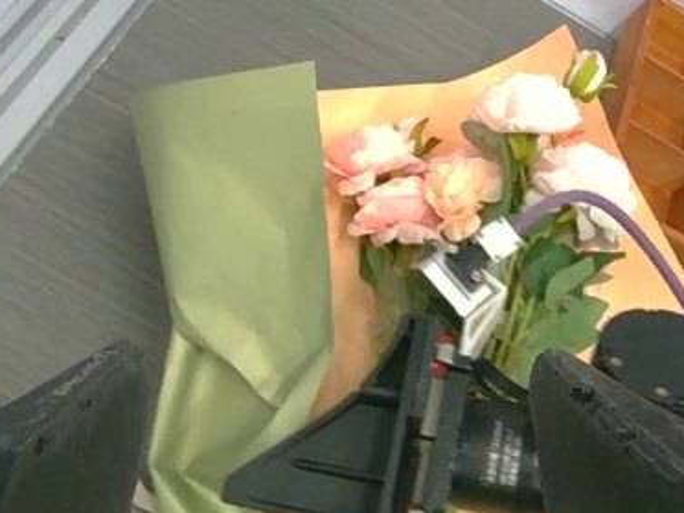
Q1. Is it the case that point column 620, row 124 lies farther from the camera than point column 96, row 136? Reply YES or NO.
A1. YES

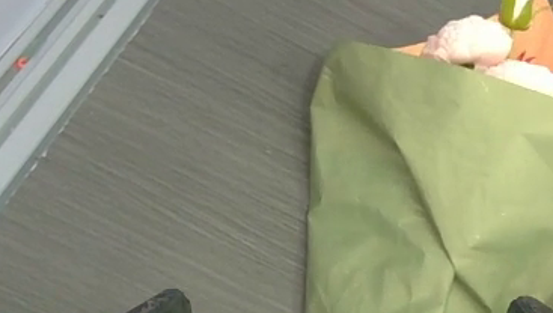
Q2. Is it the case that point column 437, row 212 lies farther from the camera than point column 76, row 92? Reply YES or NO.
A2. NO

